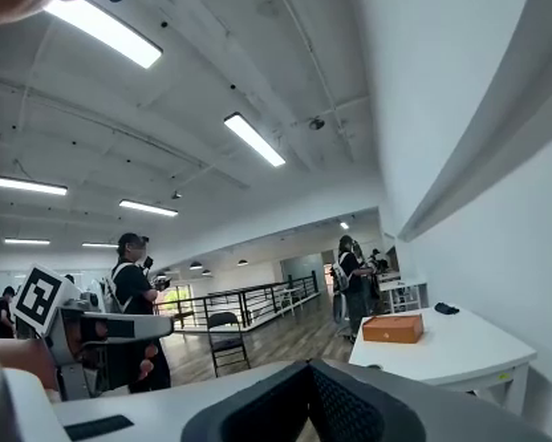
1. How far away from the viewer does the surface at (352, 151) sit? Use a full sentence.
Relative to the camera, the surface at (352, 151) sits at a depth of 3.43 m.
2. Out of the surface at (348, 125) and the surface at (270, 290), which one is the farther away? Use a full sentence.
Comparing the surface at (348, 125) with the surface at (270, 290), the object at greater depth is the surface at (270, 290).
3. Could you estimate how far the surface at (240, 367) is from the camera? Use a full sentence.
Seen from the camera, the surface at (240, 367) lies at a depth of 2.31 m.
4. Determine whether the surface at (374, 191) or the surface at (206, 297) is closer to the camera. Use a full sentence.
When the surface at (374, 191) and the surface at (206, 297) are compared by distance to the camera, the closer is the surface at (374, 191).
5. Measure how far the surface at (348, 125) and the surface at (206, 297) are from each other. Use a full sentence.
A string stretched from the surface at (348, 125) to the surface at (206, 297) would measure 5.10 m.
